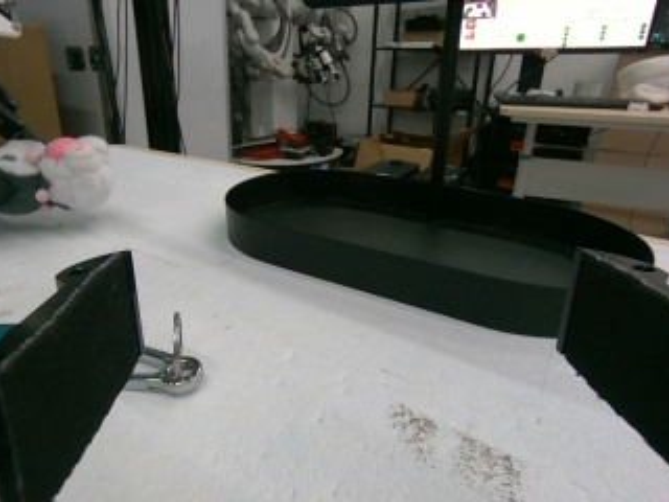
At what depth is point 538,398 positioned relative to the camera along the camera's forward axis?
0.195 meters

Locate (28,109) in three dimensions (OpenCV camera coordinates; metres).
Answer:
(-1.230, -0.567, 1.725)

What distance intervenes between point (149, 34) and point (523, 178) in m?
1.397

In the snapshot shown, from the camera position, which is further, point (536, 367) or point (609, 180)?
point (609, 180)

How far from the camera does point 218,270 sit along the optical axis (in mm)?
295

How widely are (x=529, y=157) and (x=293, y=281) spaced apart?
5.432 feet

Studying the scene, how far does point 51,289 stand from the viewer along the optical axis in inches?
10.39

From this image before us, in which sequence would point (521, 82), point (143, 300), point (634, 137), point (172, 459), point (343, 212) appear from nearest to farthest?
point (172, 459) → point (143, 300) → point (343, 212) → point (521, 82) → point (634, 137)

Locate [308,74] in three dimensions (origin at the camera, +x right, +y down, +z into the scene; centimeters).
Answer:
(-16.8, -110.2, 282.6)

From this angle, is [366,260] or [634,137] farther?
[634,137]

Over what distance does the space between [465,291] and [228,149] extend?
2.675 metres

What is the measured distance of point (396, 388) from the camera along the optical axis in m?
0.197

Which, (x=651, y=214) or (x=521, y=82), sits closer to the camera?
(x=521, y=82)

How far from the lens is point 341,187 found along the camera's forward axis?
429mm

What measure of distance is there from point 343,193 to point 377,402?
0.268 metres

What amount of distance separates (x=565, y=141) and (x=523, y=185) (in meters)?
0.760

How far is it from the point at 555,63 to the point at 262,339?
2988mm

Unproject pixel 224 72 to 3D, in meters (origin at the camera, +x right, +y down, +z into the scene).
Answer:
(-0.628, -1.019, 2.544)

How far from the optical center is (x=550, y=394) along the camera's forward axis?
0.197 metres

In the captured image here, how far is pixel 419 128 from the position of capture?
10.702 feet

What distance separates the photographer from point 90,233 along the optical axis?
0.348 metres

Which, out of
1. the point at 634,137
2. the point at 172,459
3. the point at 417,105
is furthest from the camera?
the point at 417,105

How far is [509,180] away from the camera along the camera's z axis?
2.817 meters
